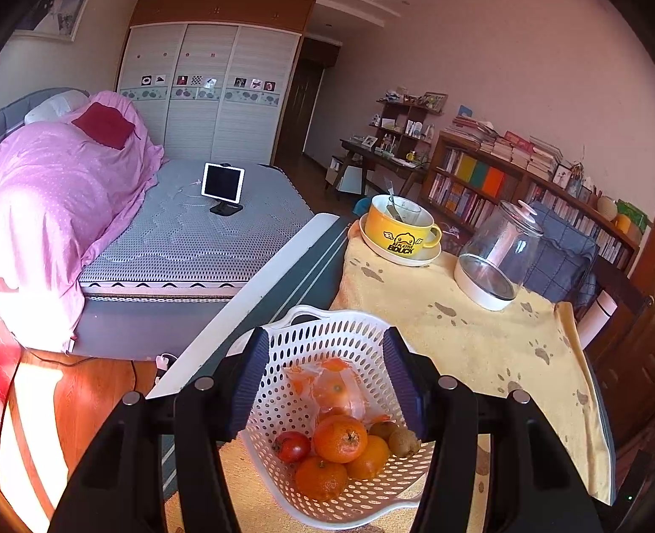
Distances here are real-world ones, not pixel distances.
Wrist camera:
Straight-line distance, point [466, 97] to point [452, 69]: 0.41 m.
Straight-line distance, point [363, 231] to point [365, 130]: 3.11 m.
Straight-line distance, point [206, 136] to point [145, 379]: 3.07 m.
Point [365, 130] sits 3.06 m from the camera.
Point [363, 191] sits 3.10 m from the camera.
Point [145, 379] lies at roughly 0.76 m from the camera.
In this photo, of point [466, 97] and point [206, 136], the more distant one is point [206, 136].
